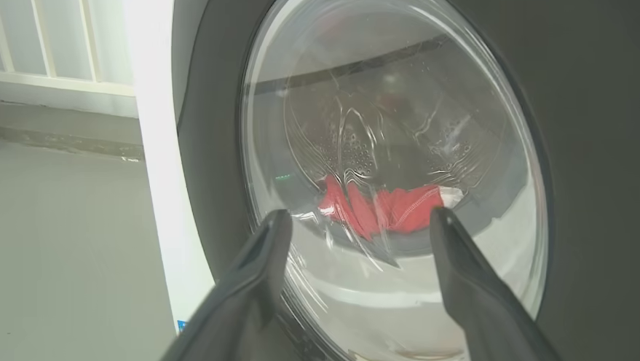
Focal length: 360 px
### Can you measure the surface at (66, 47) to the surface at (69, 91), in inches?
7.5

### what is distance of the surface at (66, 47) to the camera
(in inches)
51.8

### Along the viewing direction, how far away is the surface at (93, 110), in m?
1.475

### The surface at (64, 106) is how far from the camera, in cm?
147.4

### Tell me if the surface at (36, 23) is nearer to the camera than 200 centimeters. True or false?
true

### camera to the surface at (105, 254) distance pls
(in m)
0.939

